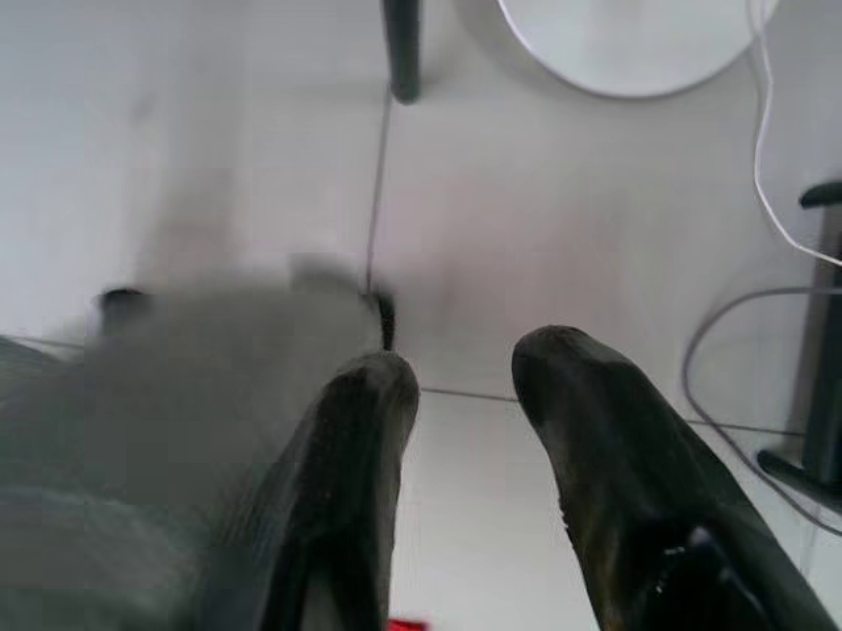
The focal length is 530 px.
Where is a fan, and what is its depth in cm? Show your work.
Position in the image: (633, 40)
Edge pixels: (524, 49), (745, 49)
Apparent span = 745 - 524 = 221 px
Real span ≈ 24.6 cm
Distance from the camera = focal length · real span / apparent span = 530 · 24.6 / 221 = 59.0 cm
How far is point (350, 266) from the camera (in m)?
0.595
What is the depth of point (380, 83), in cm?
58.0
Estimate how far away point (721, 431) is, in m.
0.634
